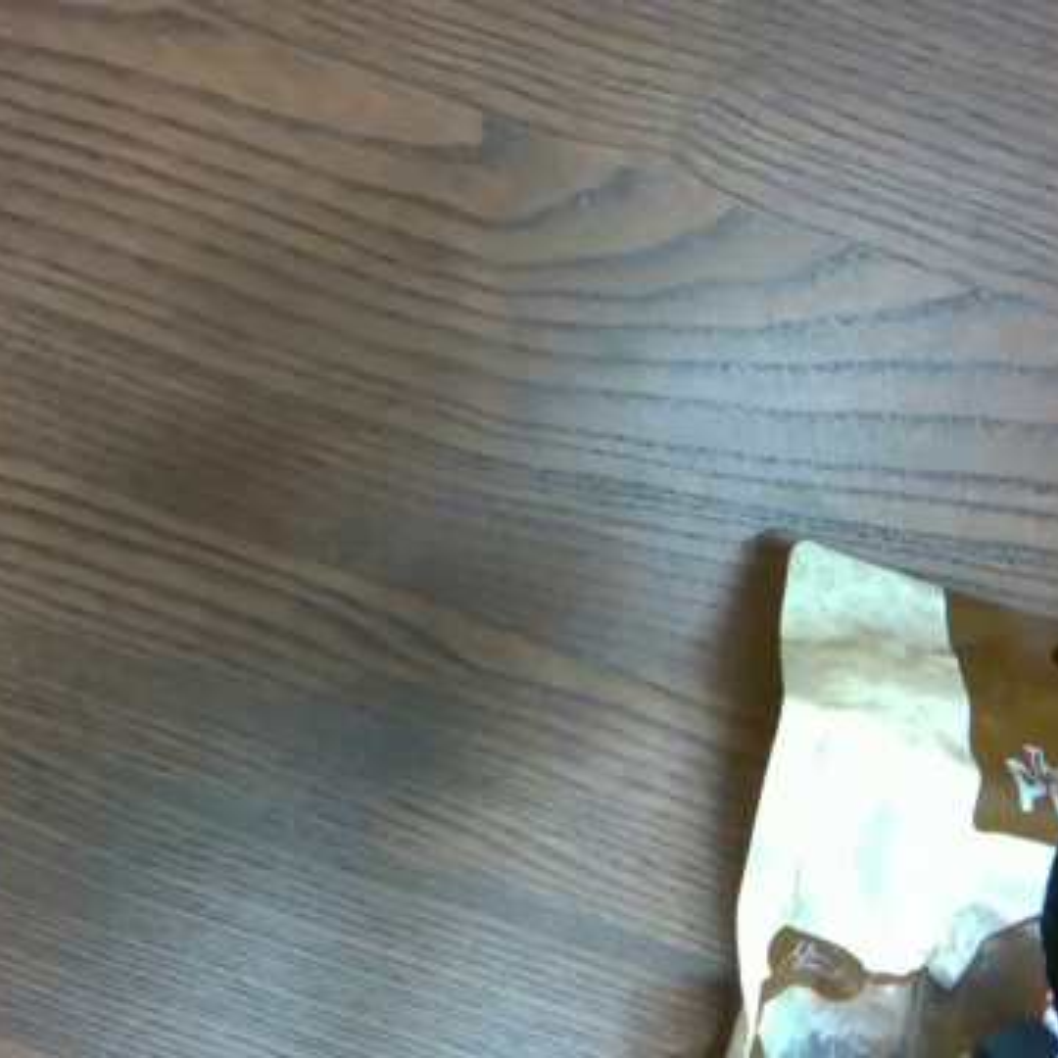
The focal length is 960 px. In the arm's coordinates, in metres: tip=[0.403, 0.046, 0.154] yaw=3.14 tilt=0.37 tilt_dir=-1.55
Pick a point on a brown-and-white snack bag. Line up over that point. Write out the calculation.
Brown-and-white snack bag: at (983, 718)
Spot straight below the gripper: (489, 603)
Offset right in the image ≈ 0.121 m
Offset up in the image ≈ -0.023 m
Image right, in the arm's axes = (cos(yaw), sin(yaw)) = (cos(3.14), sin(3.14)) = (-1.000, 0.002)
Image up, in the arm's axes = (-sin(yaw), cos(yaw)) = (-0.002, -1.000)
Move = offset right × image right + offset up × image up = 0.121 × (-1.000, 0.002) + (-0.023) × (-0.002, -1.000) = (-0.121, 0.023) m
Goal = tip + move = (0.403, 0.046) + (-0.121, 0.023) = (0.282, 0.069) m
Distance to move = √((-0.121)² + 0.023²) = 0.123 m
Lined up before the move (within 0.02 m)? 0.123 ≥ 0.02, so no
